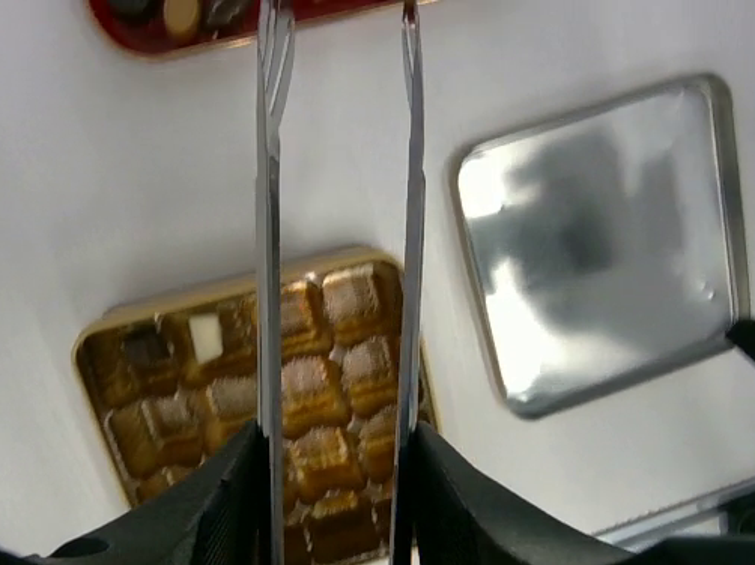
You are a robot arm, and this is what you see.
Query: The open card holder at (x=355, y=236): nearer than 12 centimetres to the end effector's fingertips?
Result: No open card holder in view, so I can't say.
